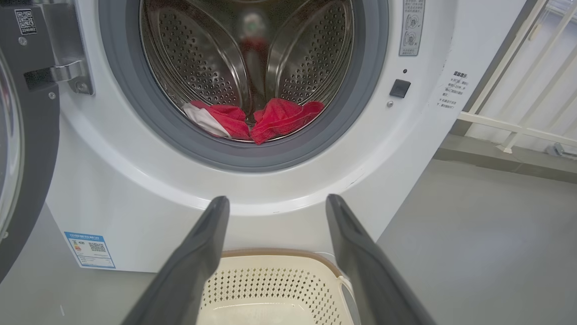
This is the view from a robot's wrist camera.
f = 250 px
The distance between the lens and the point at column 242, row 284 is 18.5 inches.
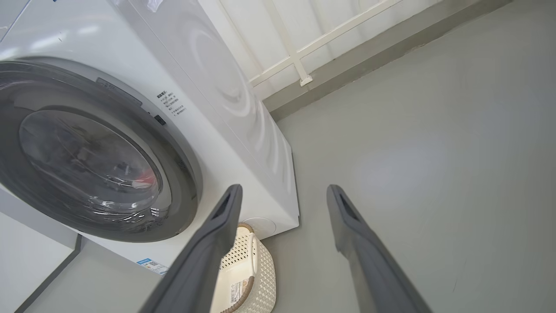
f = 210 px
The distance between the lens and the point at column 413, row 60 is 35.7 inches.
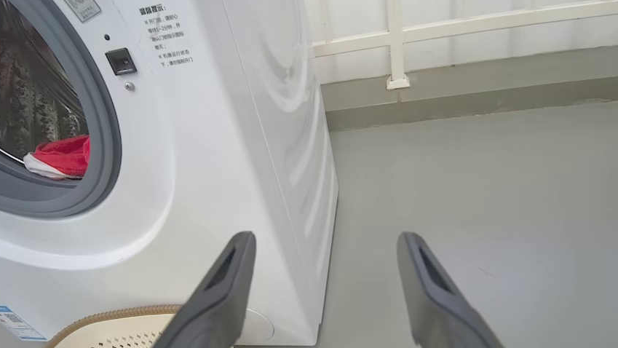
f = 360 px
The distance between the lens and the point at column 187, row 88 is 11.9 inches.
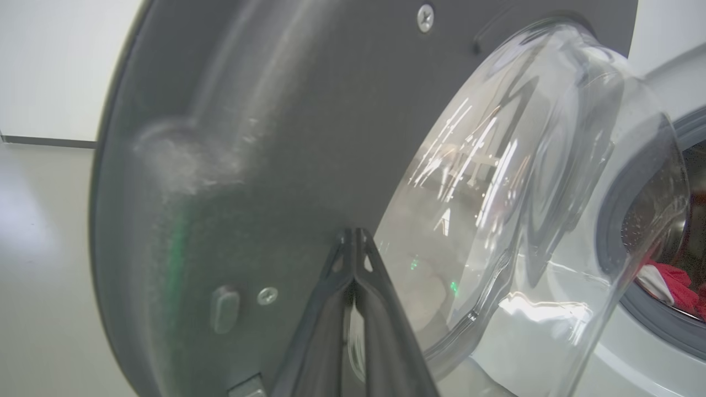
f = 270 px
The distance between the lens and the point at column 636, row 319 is 13.4 inches.
